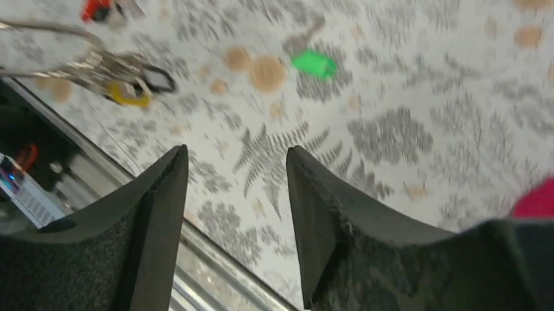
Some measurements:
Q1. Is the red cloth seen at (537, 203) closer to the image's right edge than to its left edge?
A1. Yes

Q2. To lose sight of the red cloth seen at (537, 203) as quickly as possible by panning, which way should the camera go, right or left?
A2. Left

